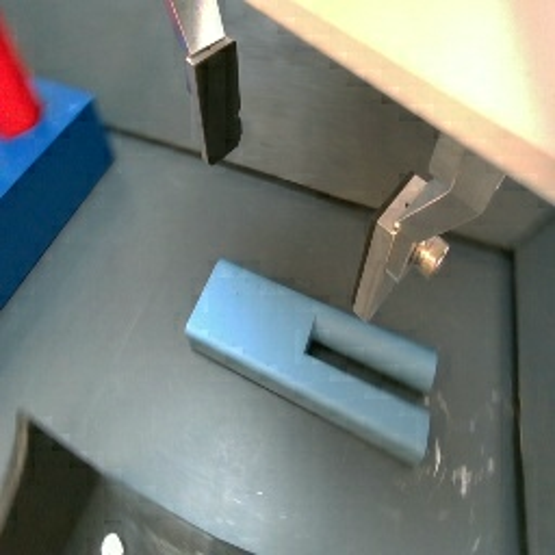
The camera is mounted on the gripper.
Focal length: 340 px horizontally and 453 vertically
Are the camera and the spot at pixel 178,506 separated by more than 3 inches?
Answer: yes
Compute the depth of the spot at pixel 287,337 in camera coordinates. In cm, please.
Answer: 21.1 centimetres
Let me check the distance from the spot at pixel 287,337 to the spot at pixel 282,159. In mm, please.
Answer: 132 millimetres
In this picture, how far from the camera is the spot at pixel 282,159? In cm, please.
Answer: 29.1 centimetres
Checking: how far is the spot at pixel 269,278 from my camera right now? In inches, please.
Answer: 10.1 inches
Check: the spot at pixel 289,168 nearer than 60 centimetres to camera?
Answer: yes
